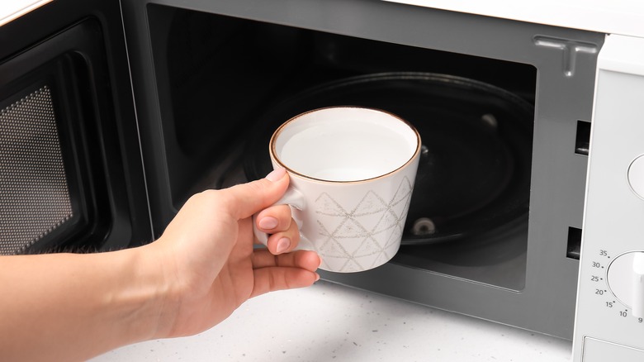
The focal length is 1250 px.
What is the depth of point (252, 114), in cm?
96.1
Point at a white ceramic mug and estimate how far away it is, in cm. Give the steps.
Pixel: (348, 183)
Endpoints: (339, 107), (357, 270)
Apparent size = √((357 − 339)² + (270 − 107)²) = 164 px
True size ≈ 10.3 cm
Distance = focal length × true size / apparent size = 1250 × 10.3 / 164 = 78.5 cm
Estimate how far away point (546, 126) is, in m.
0.721
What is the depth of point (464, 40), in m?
0.721
